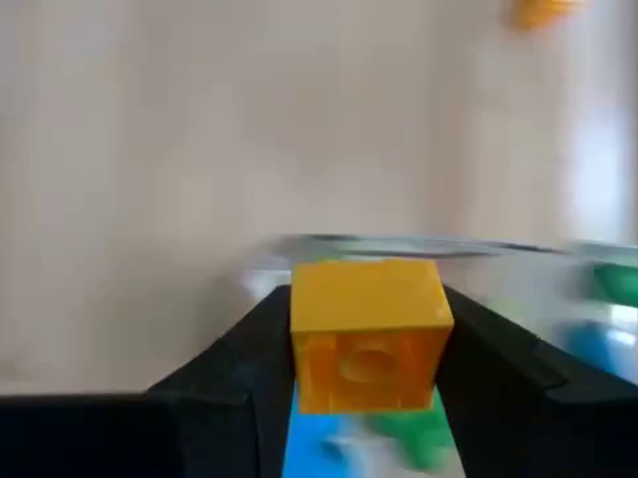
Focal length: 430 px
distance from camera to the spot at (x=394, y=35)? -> 29.9 cm
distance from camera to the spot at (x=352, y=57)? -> 28.6 cm
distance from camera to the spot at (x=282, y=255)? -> 25.8 cm
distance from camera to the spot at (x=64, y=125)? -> 22.2 cm
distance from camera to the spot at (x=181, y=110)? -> 24.4 cm
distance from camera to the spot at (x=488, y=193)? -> 31.7 cm
